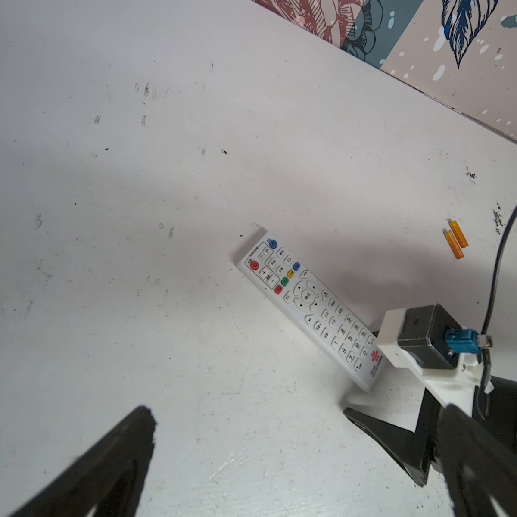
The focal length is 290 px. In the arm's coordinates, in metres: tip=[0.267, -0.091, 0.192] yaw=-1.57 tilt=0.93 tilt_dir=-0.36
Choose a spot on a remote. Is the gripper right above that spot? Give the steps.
Remote: at (312, 313)
Where the gripper would land: (198, 395)
Error right in the image ≈ 0.100 m
Error up in the image ≈ 0.069 m
Image right, in the arm's axes = (cos(yaw), sin(yaw)) = (cos(-1.57), sin(-1.57)) = (0.001, -1.000)
Image up, in the arm's axes = (-sin(yaw), cos(yaw)) = (1.000, 0.001)
Move = error right × image right + error up × image up = 0.100 × (0.001, -1.000) + 0.069 × (1.000, 0.001) = (0.069, -0.100) m
Target = tip + move = (0.267, -0.091) + (0.069, -0.100) = (0.336, -0.191) m
Length of the move = √(0.069² + (-0.100)²) = 0.121 m
Lined up (within 0.02 m)? 0.121 ≥ 0.02, so no
